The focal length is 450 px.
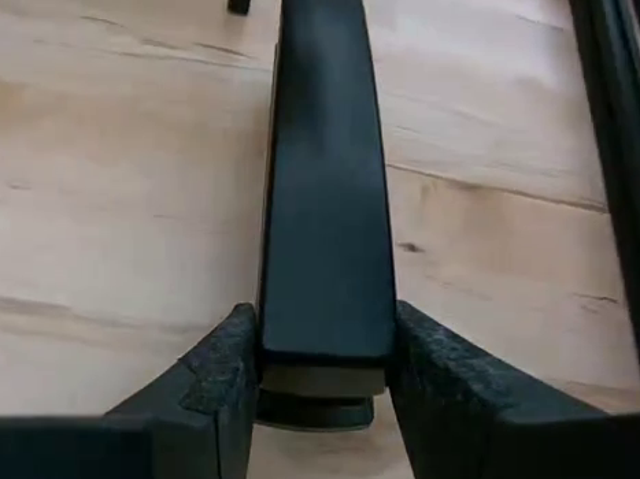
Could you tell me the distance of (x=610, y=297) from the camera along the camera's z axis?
22.5 cm

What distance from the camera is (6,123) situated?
165 millimetres

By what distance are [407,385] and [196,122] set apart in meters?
0.15

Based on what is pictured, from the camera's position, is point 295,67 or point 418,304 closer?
point 295,67

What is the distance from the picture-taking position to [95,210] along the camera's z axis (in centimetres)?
16.4

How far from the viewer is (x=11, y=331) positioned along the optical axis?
0.462 ft

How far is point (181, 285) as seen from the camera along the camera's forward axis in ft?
0.54

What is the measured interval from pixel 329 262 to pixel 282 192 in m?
0.02

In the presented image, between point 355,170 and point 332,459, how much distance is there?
106 millimetres

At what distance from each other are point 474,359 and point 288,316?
37 mm

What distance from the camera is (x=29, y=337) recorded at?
14.2 centimetres

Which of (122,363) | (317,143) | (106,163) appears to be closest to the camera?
(317,143)

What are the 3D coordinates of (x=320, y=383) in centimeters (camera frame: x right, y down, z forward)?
(0.0, 3.2, 9.9)

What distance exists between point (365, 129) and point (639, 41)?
0.26 metres

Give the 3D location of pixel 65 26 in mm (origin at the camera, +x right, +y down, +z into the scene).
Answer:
(-114, -96, 188)

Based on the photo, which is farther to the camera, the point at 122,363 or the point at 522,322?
the point at 522,322

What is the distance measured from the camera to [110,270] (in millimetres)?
158

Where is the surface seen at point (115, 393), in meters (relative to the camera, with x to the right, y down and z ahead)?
(-0.070, 0.053, 0.145)

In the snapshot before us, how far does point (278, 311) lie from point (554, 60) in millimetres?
268

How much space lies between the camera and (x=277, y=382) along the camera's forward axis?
0.319ft

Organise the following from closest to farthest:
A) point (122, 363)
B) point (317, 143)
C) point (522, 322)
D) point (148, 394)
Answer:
point (148, 394) → point (317, 143) → point (122, 363) → point (522, 322)

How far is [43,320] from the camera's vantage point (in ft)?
0.48

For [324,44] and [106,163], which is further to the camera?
[106,163]
